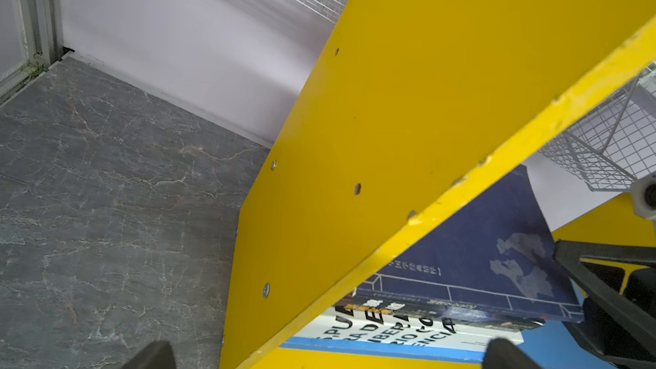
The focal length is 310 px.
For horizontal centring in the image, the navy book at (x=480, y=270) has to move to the left.
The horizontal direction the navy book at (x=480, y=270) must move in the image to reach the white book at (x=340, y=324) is left.
